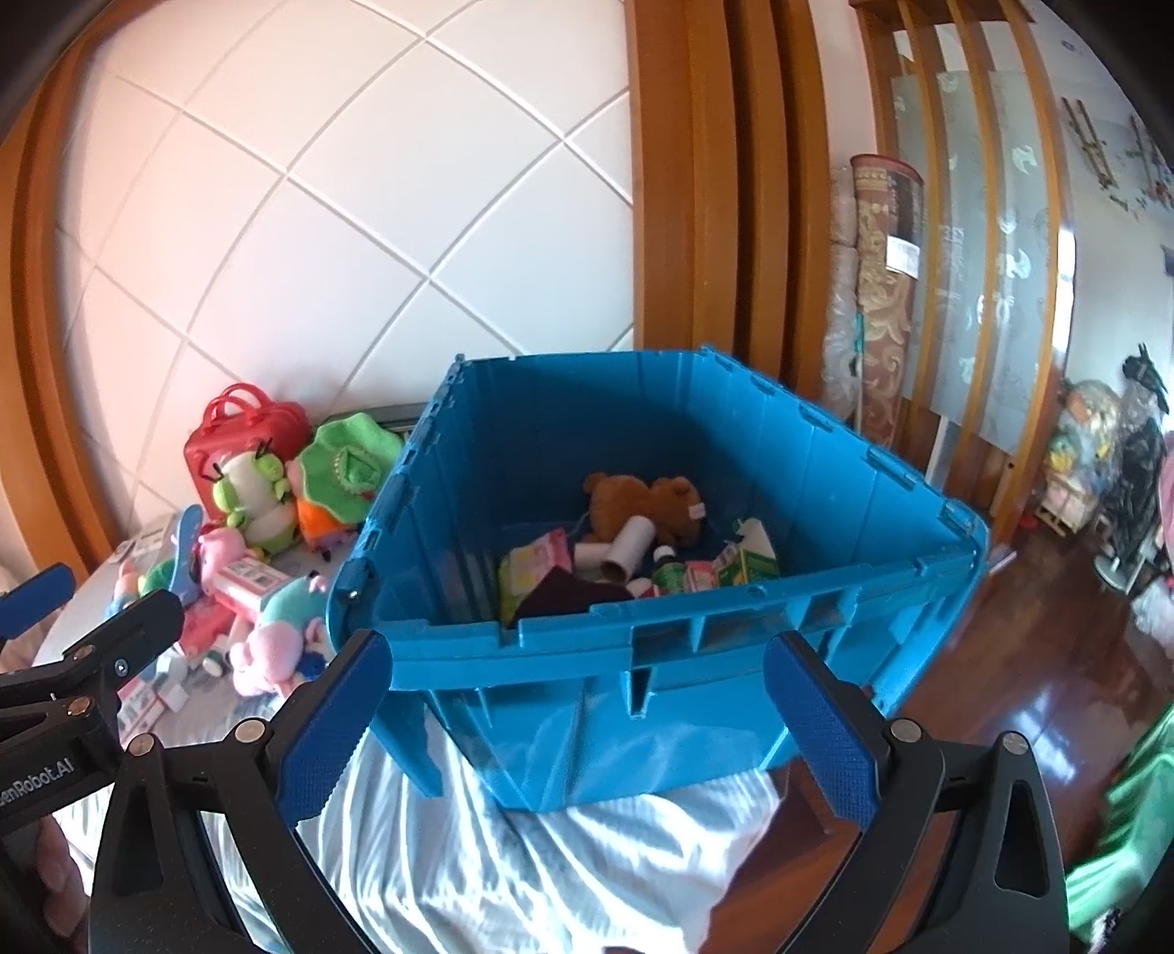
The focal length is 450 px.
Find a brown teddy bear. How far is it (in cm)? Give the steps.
Pixel: (674, 505)
Edges: (589, 508), (704, 513)
Apparent size = sqrt((704 - 589)**2 + (513 - 508)**2) = 115 px
Physical size ~ 17.3 cm
Distance from the camera = focal length * physical size / apparent size = 450 * 17.3 / 115 = 67.7 cm
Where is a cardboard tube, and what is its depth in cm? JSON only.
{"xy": [637, 534], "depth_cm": 61.2}
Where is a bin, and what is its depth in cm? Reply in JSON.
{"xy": [613, 700], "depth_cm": 22.9}
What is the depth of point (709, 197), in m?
0.731
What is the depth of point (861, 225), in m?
0.840
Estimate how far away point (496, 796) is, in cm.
32.7
